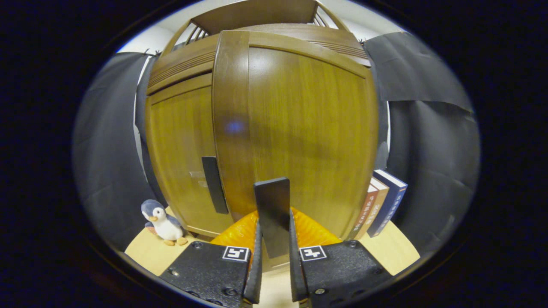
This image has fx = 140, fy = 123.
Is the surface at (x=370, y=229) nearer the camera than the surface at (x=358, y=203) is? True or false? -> false
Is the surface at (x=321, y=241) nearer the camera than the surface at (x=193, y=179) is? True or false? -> true
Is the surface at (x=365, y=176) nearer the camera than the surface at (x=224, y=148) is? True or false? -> false
